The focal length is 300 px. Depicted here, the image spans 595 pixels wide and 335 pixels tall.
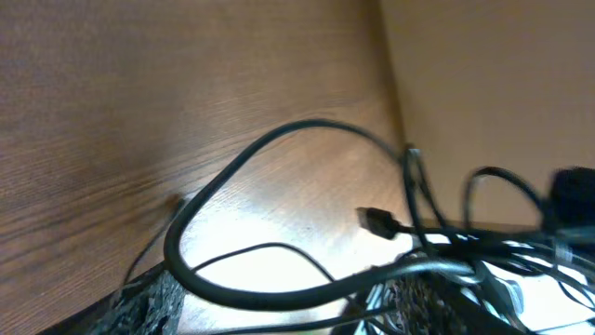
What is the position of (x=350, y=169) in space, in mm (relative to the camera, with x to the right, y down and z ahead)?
(96, 3, 552)

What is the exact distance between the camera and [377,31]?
715 mm

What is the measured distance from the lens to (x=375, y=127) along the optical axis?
66.1cm

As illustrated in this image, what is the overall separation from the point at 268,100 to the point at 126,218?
0.701ft

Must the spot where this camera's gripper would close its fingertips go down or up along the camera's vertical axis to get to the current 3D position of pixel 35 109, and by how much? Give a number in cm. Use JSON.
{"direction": "up", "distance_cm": 7.2}

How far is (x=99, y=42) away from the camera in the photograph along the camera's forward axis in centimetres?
22.6

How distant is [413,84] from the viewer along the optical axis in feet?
2.55

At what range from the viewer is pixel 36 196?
19.1 cm

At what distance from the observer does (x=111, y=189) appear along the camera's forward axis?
8.92 inches

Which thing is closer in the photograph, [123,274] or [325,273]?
[123,274]

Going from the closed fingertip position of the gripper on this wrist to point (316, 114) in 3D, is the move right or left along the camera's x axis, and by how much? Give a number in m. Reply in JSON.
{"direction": "right", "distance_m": 0.029}

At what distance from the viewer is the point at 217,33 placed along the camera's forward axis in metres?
0.32

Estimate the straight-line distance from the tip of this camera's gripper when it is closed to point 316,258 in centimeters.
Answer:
36.2

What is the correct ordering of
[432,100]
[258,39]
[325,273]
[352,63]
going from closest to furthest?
1. [258,39]
2. [325,273]
3. [352,63]
4. [432,100]

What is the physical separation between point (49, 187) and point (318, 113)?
35.2 centimetres

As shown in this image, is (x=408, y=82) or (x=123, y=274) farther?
(x=408, y=82)

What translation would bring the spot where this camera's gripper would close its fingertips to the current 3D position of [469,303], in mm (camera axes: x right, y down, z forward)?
(40, -3, -28)

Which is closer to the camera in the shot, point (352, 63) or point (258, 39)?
point (258, 39)

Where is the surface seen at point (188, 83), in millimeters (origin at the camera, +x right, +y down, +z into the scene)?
(-105, -81, 286)

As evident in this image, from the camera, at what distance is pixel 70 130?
0.21 meters

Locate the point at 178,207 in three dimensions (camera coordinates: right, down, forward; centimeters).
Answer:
(-10.8, 3.5, 27.0)

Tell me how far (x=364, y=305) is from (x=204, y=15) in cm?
49.0

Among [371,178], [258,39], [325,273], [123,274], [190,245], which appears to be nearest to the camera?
[123,274]

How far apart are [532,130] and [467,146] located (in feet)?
0.44

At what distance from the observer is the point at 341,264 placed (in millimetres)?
504

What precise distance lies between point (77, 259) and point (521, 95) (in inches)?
32.03

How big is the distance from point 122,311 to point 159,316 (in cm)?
2.2
